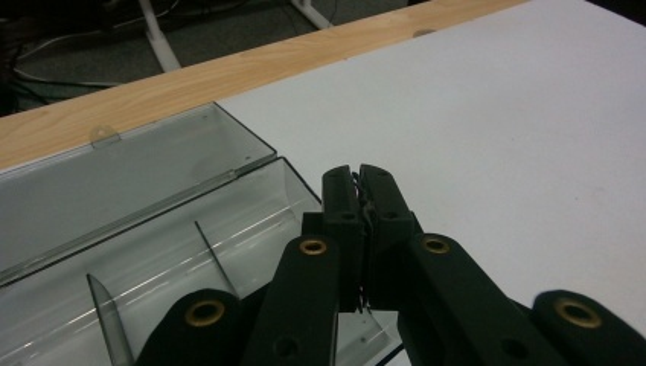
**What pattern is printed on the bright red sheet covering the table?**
The sheet covering the table is plain white, not bright red, and has no printed pattern.

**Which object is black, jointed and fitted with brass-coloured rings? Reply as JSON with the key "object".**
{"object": "robot gripper"}

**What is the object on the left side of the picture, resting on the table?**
An open clear plastic box

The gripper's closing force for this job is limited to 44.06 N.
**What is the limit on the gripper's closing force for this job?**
The closing force is limited to 44.06 N.

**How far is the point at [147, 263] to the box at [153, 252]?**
7 millimetres.

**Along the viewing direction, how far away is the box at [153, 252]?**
207 millimetres.

